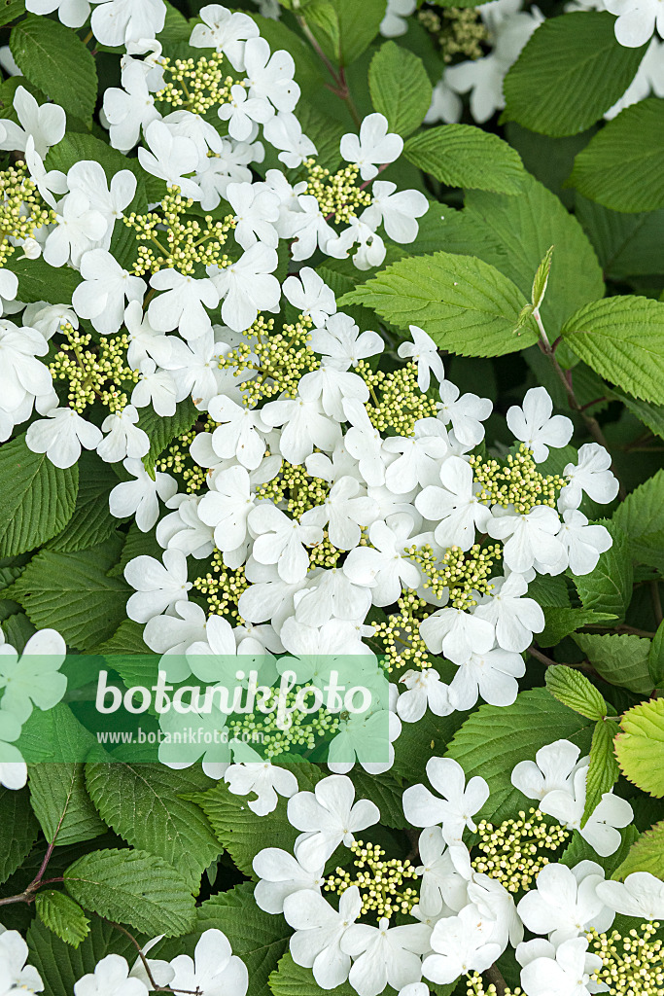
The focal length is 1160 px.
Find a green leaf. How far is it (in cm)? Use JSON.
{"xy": [451, 303], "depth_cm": 38.6}
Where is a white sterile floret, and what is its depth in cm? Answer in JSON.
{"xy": [322, 934], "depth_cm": 35.3}
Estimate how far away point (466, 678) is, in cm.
36.2
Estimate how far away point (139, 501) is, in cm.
37.2
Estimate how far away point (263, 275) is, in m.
0.36
